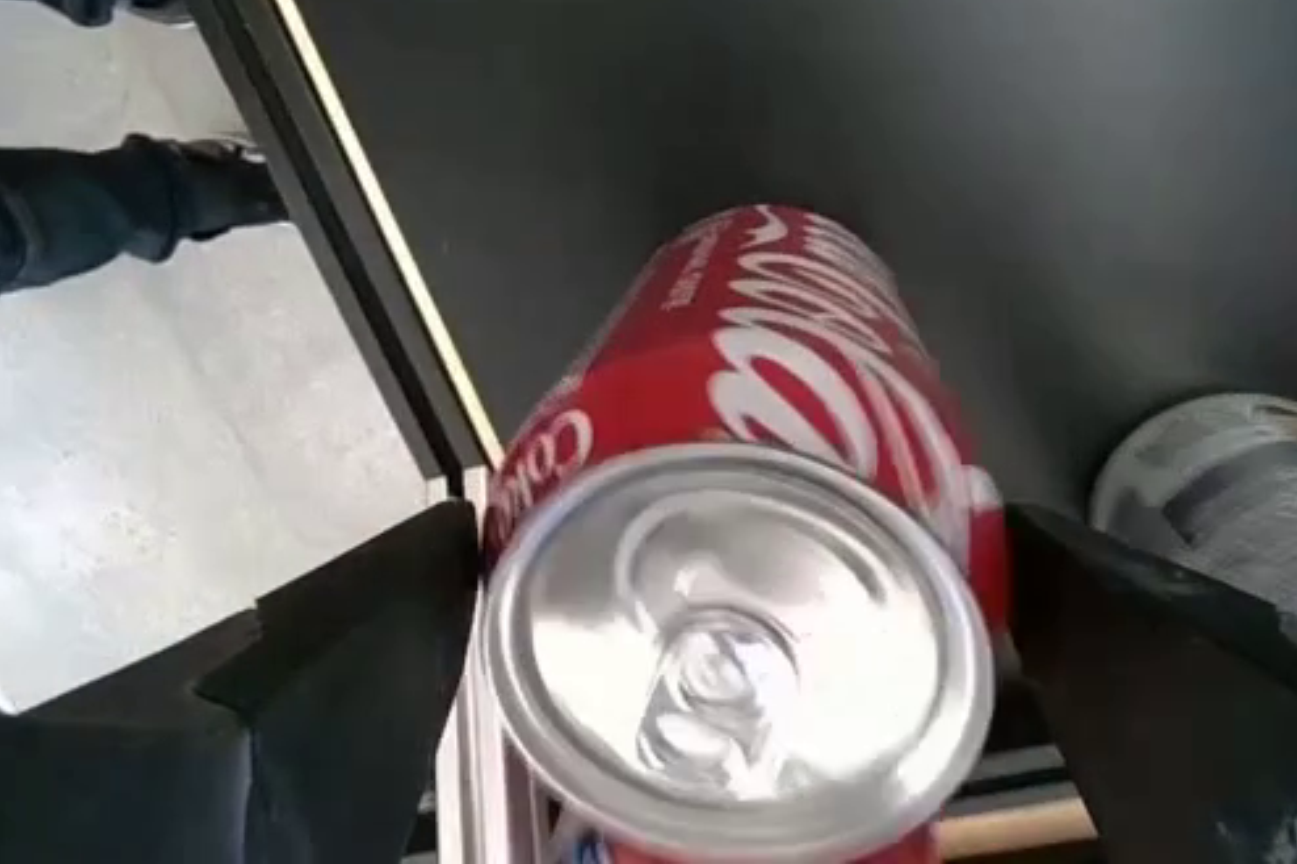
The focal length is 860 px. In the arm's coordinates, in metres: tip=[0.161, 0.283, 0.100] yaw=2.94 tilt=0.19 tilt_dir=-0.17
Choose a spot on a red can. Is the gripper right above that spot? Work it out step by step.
Red can: at (765, 576)
Where the gripper would land: (742, 541)
Error right in the picture ≈ 0.005 m
Error up in the picture ≈ 0.011 m (measured in the arm's xy plane; from this camera angle, the point appears below the landing spot)
Picture right, in the arm's axes = (cos(yaw), sin(yaw)) = (cos(2.94), sin(2.94)) = (-0.980, 0.200)
Picture up, in the arm's axes = (-sin(yaw), cos(yaw)) = (-0.200, -0.980)
Move = error right * picture right + error up * picture up = 0.005 * (-0.980, 0.200) + 0.011 * (-0.200, -0.980) = (-0.007, -0.010) m
Target = tip + move = (0.161, 0.283) + (-0.007, -0.010) = (0.154, 0.273) m
Length of the move = sqrt((-0.007)^2 + (-0.010)^2) = 0.012 m
Lined up (within 0.02 m)? 0.012 < 0.02, so yes
